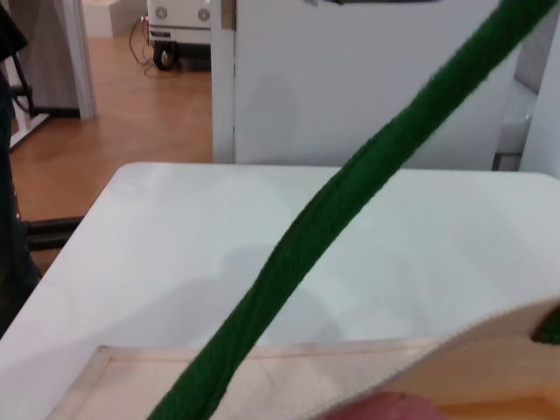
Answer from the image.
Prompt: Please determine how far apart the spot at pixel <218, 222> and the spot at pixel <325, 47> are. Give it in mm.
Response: 250 mm

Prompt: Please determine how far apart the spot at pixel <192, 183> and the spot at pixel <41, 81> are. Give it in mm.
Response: 1974 mm

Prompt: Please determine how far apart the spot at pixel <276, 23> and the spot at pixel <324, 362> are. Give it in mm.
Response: 400 mm

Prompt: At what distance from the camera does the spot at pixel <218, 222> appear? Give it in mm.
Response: 530 mm

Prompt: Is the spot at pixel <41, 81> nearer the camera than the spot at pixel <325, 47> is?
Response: no

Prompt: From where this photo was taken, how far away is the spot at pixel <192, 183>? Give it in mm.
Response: 607 mm

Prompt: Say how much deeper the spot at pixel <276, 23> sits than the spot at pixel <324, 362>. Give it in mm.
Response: 238 mm

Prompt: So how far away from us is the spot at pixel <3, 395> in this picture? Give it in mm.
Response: 335 mm

